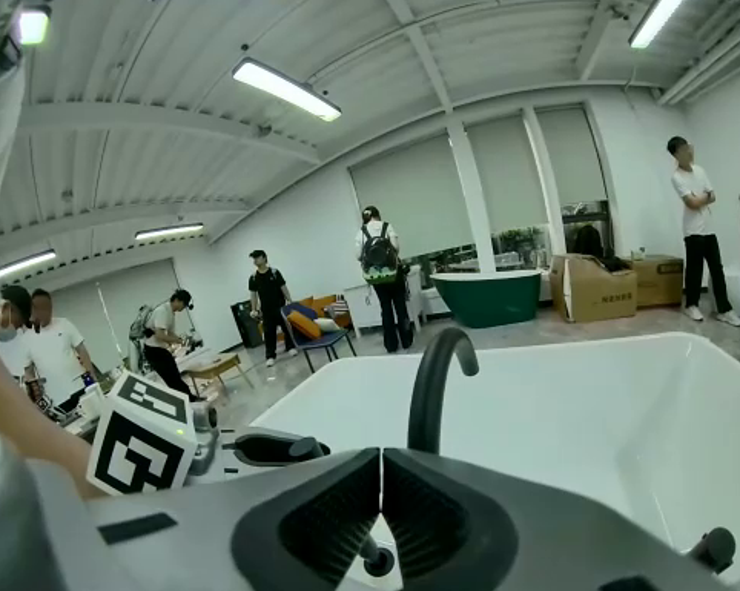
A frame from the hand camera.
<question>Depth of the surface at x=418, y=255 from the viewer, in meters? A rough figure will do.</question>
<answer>3.2m</answer>
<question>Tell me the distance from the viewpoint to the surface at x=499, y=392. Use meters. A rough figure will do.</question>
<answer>0.6m</answer>
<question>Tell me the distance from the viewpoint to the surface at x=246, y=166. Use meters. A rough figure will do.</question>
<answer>2.8m</answer>
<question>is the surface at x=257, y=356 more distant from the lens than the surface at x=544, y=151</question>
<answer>yes</answer>
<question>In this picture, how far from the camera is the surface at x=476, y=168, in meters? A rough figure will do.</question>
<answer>2.6m</answer>
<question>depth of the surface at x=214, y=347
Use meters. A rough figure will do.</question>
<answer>4.3m</answer>
